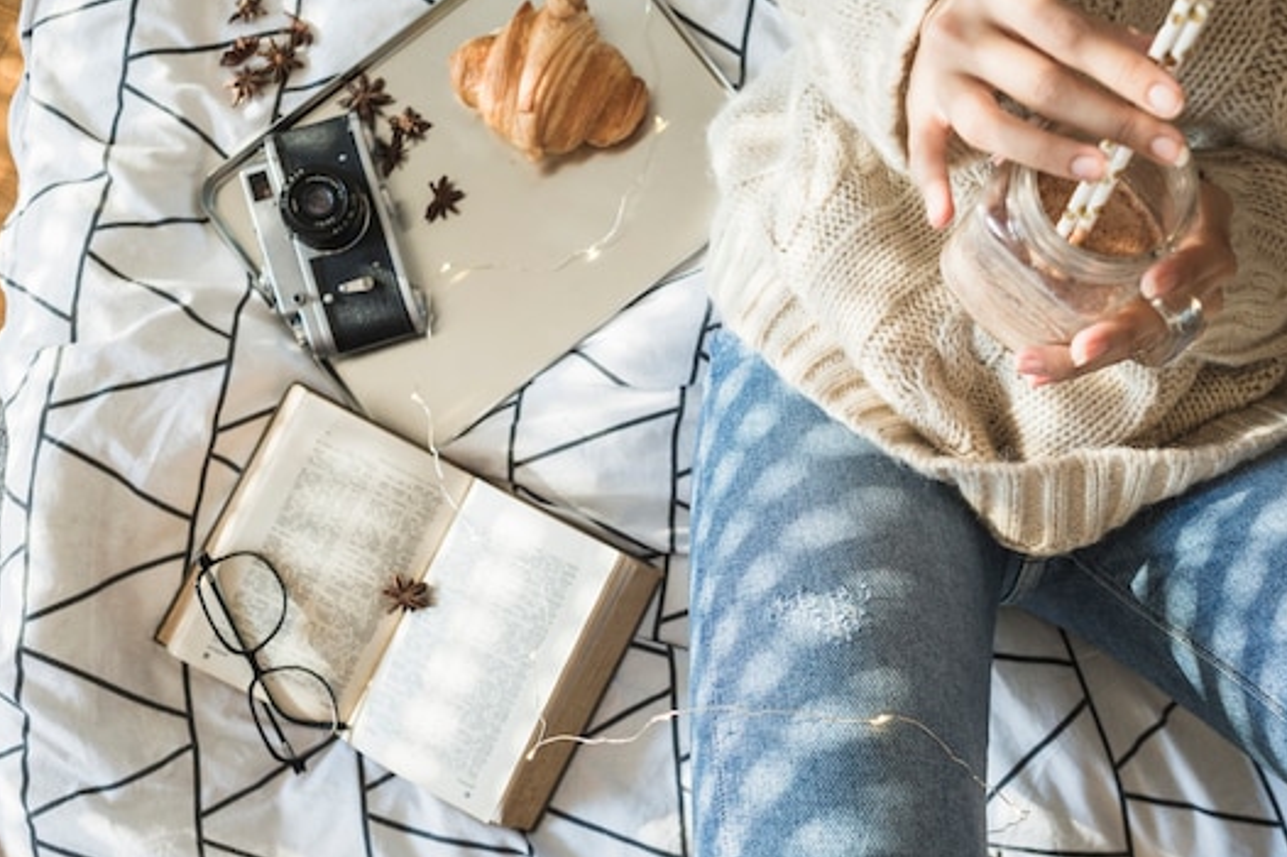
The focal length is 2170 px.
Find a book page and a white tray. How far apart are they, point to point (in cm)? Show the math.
Book page: pixel (483, 650), depth ≈ 122.7 cm
White tray: pixel (515, 204), depth ≈ 129.2 cm
Gap in the image plane ≈ 25.9 cm
Depth gap = 129.2 − 122.7 = 6.5 cm
Distance = √(gap in the image plane² + depth gap²) = √(25.9² + 6.5²) = 26.7 cm
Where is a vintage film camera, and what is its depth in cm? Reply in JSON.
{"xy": [331, 241], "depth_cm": 126.5}
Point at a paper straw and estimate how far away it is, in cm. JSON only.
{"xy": [1114, 153], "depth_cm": 87.2}
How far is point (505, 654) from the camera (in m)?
1.225
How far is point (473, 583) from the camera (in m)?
1.237
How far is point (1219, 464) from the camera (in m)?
1.041
